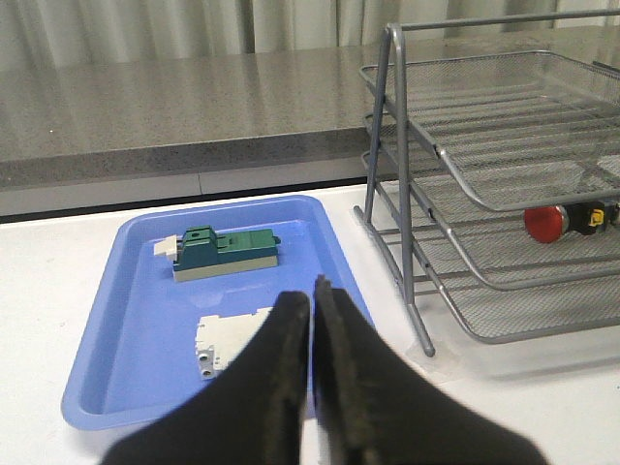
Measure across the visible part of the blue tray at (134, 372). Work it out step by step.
Real size ≈ 29.0 cm
Edge pixels: (78, 349), (333, 231)
Apparent size = sqrt((333 - 78)^2 + (349 - 231)^2) = 281 px
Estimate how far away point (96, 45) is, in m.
1.19
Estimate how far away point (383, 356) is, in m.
0.08
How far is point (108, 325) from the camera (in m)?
0.46
